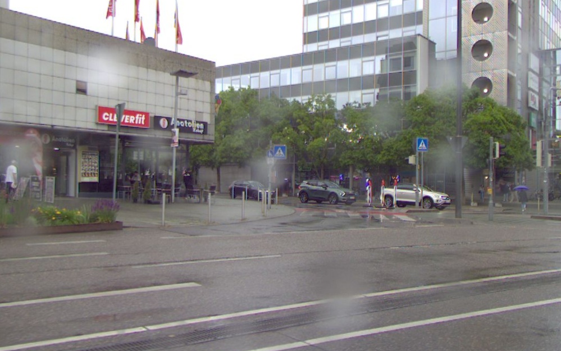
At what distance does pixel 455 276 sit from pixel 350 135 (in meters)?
47.2

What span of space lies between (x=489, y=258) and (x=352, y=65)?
183ft

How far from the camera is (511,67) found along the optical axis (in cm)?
5598

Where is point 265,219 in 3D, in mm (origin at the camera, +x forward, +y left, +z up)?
(26865, 753, -2048)

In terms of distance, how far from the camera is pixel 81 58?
1001 inches

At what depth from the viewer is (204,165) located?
251 ft

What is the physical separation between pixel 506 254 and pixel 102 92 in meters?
21.1

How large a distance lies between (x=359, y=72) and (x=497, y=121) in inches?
764

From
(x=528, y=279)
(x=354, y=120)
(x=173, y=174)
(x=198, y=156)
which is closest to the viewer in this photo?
(x=528, y=279)

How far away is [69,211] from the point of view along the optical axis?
1319 cm

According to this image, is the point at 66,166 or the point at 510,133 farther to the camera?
the point at 510,133

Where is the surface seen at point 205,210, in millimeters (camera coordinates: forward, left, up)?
(17077, 2339, -1052)

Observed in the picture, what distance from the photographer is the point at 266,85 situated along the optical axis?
26670 mm

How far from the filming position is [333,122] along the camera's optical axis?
60.6 metres

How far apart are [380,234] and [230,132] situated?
158ft

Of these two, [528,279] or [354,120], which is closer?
[528,279]

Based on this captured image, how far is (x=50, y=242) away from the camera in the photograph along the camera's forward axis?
411 inches

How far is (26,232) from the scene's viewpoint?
11840 millimetres

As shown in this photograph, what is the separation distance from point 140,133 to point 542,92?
773 inches

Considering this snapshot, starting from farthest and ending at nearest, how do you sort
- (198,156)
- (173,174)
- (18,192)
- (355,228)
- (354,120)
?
(198,156) → (354,120) → (173,174) → (355,228) → (18,192)

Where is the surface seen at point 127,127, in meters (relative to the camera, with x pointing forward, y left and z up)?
(27.66, 7.82, 2.36)

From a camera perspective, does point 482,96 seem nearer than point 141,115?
No

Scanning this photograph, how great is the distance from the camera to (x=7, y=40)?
22547mm
